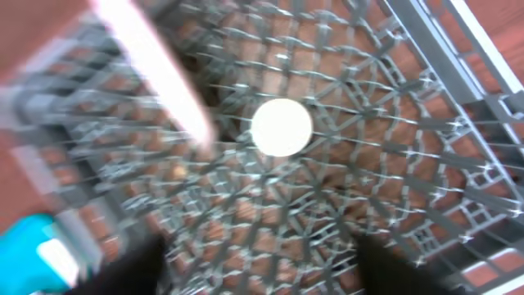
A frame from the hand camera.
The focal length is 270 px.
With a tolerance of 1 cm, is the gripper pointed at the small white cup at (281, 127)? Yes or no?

no

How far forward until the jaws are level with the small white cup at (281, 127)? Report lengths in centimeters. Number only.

17.6

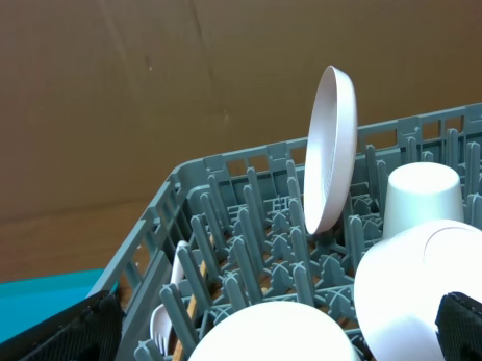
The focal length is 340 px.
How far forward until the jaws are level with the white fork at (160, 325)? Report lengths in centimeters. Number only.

16.4

